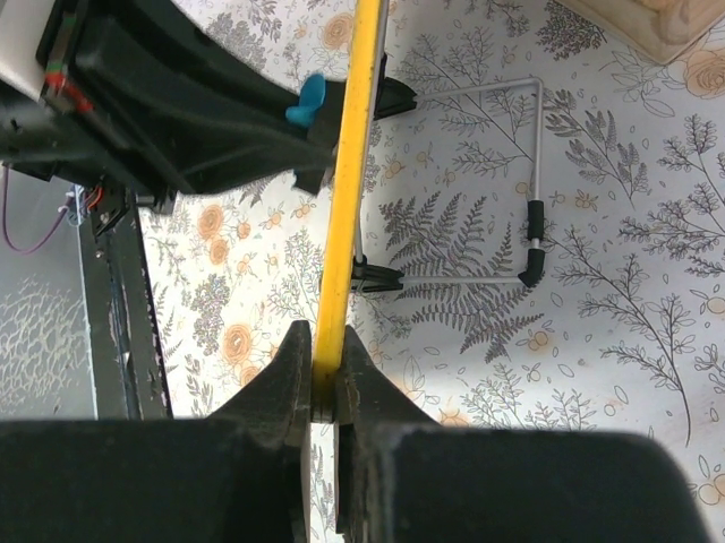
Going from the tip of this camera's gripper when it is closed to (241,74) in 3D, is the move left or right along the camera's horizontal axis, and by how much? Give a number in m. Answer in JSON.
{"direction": "left", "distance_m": 0.045}

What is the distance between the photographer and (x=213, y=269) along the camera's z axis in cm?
50.7

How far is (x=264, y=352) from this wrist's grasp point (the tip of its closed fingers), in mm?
310

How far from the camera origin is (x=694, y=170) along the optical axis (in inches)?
11.79

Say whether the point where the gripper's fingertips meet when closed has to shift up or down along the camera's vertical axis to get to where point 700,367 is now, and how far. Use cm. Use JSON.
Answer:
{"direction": "down", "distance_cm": 3.3}

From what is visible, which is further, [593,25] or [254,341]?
[254,341]

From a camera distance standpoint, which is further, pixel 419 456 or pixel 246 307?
pixel 246 307

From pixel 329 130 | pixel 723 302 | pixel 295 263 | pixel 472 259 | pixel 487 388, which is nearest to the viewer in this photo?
pixel 329 130

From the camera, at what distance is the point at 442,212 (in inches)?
14.99

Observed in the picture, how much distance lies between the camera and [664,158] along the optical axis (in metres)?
0.31

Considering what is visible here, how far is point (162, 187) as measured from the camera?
0.25 metres

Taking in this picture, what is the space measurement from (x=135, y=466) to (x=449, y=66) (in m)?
0.42

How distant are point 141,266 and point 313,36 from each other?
329 mm

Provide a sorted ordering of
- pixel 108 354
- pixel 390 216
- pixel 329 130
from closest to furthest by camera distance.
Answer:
pixel 329 130 → pixel 390 216 → pixel 108 354

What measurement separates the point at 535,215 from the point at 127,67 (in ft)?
0.86

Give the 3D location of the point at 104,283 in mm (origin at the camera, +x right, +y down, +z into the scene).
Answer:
(-335, 15, 613)

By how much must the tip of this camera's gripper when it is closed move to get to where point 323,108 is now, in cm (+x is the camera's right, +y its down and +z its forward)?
(-0.7, -9.5, 7.9)

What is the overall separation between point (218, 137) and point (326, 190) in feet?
0.71

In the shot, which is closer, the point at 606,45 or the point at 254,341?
the point at 606,45

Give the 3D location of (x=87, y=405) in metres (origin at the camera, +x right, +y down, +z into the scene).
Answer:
(-0.337, 0.165, 0.575)

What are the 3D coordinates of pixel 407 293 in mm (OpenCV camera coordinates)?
(33, 17, 380)

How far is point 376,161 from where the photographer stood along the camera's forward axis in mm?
425

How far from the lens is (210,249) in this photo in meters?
0.52

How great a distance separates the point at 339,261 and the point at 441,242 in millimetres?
273

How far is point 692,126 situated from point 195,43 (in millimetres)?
285

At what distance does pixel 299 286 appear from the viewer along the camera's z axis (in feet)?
1.44

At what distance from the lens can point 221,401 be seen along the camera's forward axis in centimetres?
46.1
